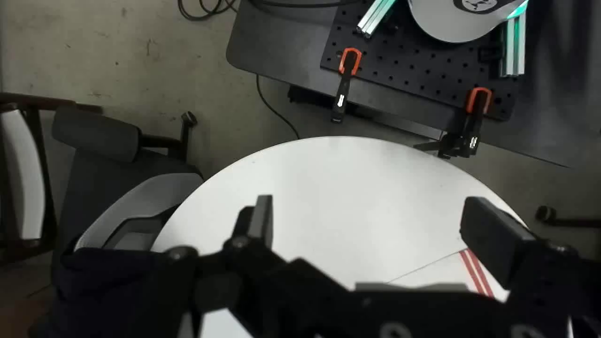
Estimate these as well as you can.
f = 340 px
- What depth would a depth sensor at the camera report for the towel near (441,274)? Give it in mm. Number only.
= 693
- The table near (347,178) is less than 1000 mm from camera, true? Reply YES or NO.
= YES
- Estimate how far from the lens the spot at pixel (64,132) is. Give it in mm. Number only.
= 970
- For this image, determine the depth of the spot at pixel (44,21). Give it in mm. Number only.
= 1777
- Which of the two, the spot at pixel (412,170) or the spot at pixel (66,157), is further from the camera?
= spot at pixel (66,157)
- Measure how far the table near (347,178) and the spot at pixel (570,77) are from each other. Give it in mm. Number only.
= 406
